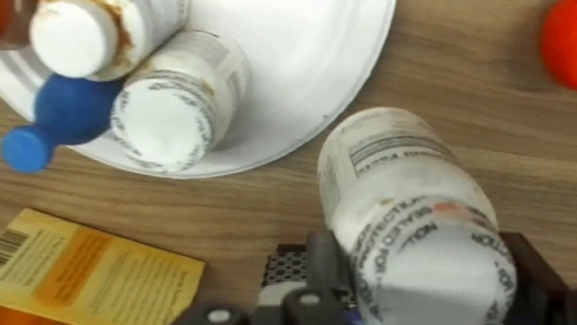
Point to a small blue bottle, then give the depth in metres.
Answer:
[71, 109], 0.236 metres

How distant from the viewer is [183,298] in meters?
0.325

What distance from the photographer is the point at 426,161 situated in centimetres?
16.3

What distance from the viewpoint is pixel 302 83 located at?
302 millimetres

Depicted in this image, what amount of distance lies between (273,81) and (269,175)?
2.20 inches

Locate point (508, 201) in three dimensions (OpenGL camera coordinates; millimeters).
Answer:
(124, -22, -330)

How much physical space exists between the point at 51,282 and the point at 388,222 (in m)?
0.224

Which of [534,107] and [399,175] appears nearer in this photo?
[399,175]

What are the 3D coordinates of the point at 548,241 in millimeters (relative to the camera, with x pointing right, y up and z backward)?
(150, -46, -338)

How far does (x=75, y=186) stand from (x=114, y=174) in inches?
1.00

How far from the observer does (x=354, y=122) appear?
0.665ft

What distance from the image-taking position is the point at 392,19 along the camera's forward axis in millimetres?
294

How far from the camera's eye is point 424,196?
147 millimetres

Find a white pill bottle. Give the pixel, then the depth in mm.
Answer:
(399, 164), 162 mm

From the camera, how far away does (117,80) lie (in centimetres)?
25.7

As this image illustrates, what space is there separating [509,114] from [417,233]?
0.197 m

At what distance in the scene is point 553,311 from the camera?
128 mm

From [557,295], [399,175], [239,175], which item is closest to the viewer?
[557,295]

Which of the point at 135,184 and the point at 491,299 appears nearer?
the point at 491,299
